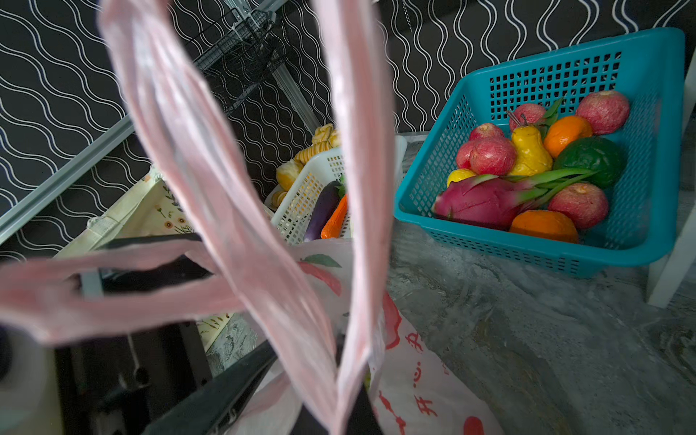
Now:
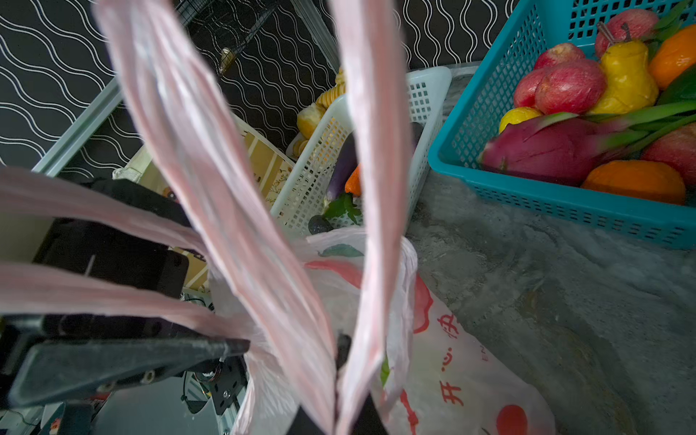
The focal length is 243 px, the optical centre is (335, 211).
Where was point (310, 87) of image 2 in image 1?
[289, 146]
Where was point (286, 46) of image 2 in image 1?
[268, 111]
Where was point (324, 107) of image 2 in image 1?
[302, 163]
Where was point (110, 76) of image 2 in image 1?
[101, 132]
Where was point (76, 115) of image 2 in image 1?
[59, 166]
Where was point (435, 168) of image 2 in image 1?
[398, 216]
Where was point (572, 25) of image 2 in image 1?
[492, 110]
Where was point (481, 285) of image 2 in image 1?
[443, 319]
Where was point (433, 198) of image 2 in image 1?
[399, 242]
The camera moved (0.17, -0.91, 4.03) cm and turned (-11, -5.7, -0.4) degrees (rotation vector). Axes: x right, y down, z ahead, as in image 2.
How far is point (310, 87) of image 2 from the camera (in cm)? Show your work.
Same point in image 1: (289, 146)
Lens distortion: small, but non-square pixels can throw off triangulation
Estimated depth ~ 77.8 cm
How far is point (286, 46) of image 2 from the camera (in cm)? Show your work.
Same point in image 1: (268, 111)
Lens distortion: small, but non-square pixels can throw off triangulation
Estimated depth ~ 70.1 cm
